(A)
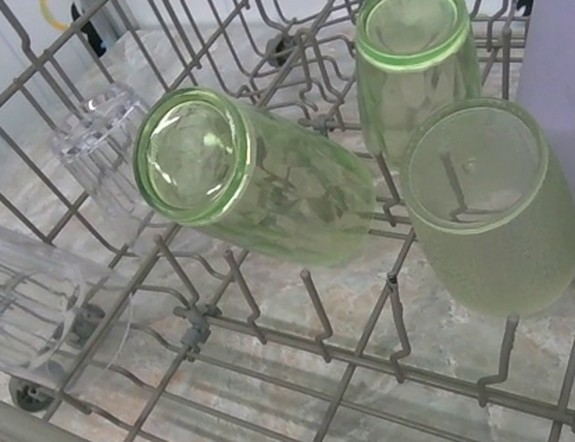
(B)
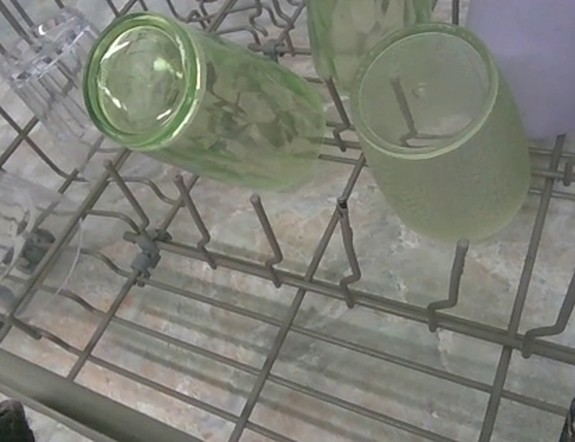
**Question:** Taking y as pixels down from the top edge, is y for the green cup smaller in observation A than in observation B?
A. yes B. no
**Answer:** B.

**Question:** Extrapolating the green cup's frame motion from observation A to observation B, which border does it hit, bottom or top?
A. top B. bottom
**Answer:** A.

